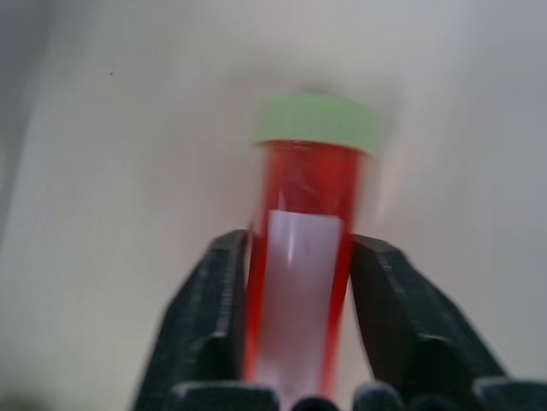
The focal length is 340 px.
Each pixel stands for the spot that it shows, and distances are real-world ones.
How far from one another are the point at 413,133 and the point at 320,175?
0.048 m

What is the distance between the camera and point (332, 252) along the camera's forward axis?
0.291 feet

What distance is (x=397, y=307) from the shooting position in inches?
2.58

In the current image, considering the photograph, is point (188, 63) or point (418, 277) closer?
point (418, 277)

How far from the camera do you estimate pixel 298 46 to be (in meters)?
0.112

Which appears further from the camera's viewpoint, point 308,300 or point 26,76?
point 26,76

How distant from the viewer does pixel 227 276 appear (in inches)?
2.76

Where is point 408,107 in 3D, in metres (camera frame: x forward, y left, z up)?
(0.114, -0.046, 0.032)

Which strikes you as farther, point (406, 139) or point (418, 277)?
point (406, 139)

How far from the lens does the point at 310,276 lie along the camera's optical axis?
0.088 m

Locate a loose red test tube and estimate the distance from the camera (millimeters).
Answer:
(303, 258), 87 millimeters

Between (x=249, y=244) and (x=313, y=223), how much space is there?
0.064 ft

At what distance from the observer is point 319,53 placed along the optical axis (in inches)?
4.42

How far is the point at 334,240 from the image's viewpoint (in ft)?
0.290

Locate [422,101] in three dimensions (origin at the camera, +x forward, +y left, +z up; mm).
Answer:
(114, -52, 35)

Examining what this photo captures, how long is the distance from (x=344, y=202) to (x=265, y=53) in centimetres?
5.8

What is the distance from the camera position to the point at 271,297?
0.090 metres

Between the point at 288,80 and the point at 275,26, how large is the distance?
0.73 inches
